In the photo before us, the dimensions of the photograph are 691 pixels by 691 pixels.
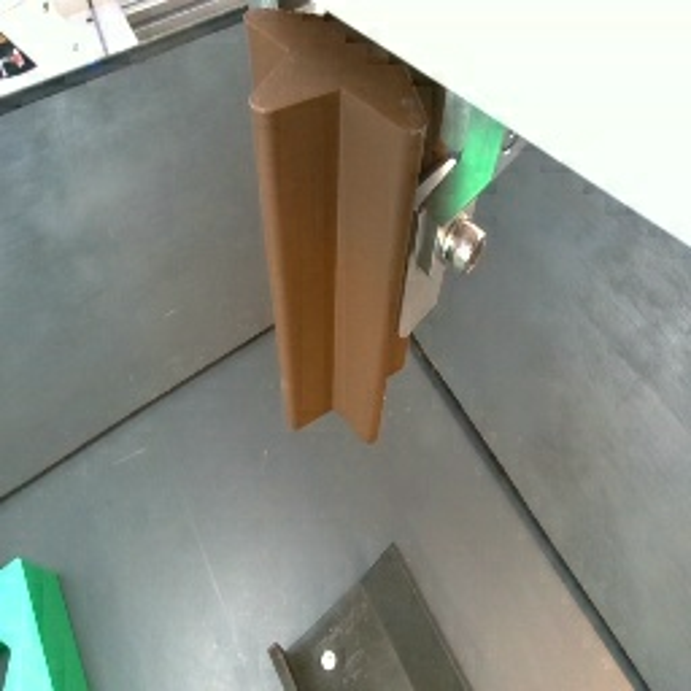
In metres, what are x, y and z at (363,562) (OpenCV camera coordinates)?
(0.022, 0.135, 0.353)

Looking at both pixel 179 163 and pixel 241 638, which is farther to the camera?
pixel 179 163

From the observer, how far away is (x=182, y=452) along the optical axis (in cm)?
38.7

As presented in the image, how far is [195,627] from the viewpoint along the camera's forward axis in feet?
1.082

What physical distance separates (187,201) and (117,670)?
29.3cm

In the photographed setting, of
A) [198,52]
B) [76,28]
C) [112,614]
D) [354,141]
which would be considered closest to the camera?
[354,141]

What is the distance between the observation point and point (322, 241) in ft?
0.378

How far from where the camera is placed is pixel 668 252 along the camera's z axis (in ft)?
1.034

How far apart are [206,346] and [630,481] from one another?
1.229ft

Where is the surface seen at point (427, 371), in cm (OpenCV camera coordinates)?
(9.1, 1.7, 42.8)

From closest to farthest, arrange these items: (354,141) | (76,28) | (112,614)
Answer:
(354,141) → (112,614) → (76,28)

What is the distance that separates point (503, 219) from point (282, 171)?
0.340 meters

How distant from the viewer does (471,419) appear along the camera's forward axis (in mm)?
396

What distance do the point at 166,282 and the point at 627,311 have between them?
39.0 cm

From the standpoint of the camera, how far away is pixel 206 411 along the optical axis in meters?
0.404

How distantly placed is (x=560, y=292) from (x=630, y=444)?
0.342ft

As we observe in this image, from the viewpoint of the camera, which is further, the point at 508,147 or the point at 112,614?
the point at 112,614

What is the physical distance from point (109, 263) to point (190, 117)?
120 millimetres

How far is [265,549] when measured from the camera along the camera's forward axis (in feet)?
1.165

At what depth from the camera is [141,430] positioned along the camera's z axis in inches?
15.54

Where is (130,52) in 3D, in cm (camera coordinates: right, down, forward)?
(-17.8, -19.1, 36.1)

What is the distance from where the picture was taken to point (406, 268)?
0.123 m

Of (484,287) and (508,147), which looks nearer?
(508,147)
